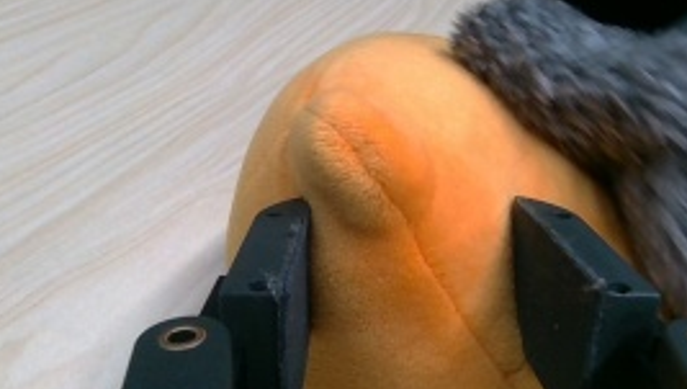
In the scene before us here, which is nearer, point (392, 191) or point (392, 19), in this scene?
point (392, 191)

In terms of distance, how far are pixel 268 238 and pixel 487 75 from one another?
6.2 centimetres

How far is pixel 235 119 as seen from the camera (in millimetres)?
272

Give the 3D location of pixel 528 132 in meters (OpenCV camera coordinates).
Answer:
(0.036, -0.012, 0.106)

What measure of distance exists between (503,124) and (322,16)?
28.9 centimetres

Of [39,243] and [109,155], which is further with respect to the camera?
[109,155]

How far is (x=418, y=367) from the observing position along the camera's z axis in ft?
0.295

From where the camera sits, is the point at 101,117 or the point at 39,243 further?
the point at 101,117

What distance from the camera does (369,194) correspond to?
8.8 centimetres

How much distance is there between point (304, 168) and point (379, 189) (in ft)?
0.044

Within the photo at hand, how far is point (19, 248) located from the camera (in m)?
0.198

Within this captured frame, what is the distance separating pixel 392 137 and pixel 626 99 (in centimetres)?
5.4

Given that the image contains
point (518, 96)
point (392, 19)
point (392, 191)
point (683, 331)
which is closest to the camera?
point (683, 331)

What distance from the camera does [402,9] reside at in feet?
1.312

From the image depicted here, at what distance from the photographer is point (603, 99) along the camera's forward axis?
0.113 m

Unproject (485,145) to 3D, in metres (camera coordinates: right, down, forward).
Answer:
(0.025, -0.009, 0.098)

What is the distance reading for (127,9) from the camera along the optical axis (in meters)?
0.334

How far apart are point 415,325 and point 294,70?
0.245 meters

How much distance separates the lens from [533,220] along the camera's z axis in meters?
0.087

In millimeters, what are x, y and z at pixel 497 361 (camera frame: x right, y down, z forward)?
(25, 27, 90)

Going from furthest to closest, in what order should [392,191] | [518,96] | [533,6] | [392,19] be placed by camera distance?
[392,19]
[533,6]
[518,96]
[392,191]

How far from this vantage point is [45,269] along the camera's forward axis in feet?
0.633
